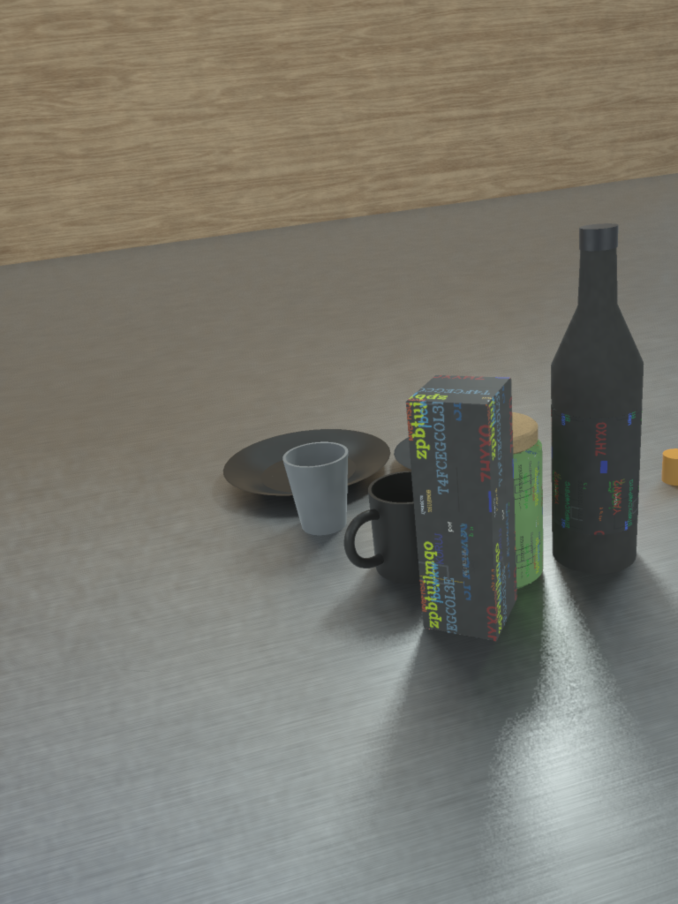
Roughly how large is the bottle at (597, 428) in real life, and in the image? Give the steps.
Physical span ≈ 30.4 cm
Opposite edges: (597, 224), (597, 573)
Span in the image = 573 - 224 = 349 px
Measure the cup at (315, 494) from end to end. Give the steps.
Physical span ≈ 10.1 cm
Opposite edges: (315, 442), (315, 534)
Span in the image = 534 - 442 = 92 px
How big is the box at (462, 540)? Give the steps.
Physical span ≈ 21.1 cm
Opposite edges: (458, 376), (465, 635)
Span in the image = sqrt((465 - 458)^2 + (635 - 376)^2) = 259 px
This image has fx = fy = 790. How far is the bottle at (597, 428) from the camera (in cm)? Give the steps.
Distance from the camera = focal length * physical span / span in the image = 790 * 30.4 / 349 = 68.8 cm
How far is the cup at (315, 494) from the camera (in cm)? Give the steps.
Distance from the camera = focal length * physical span / span in the image = 790 * 10.1 / 92 = 86.7 cm
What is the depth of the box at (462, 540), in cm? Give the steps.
Distance from the camera = focal length * physical span / span in the image = 790 * 21.1 / 259 = 64.4 cm
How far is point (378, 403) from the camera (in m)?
1.221
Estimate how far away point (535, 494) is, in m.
0.672
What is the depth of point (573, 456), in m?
0.680
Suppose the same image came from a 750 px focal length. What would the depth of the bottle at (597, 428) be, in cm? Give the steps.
Distance from the camera = focal length * physical span / span in the image = 750 * 30.4 / 349 = 65.3 cm
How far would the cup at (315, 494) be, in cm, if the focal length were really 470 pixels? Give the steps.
Distance from the camera = focal length * physical span / span in the image = 470 * 10.1 / 92 = 51.6 cm
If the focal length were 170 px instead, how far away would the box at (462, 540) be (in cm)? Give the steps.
Distance from the camera = focal length * physical span / span in the image = 170 * 21.1 / 259 = 13.8 cm
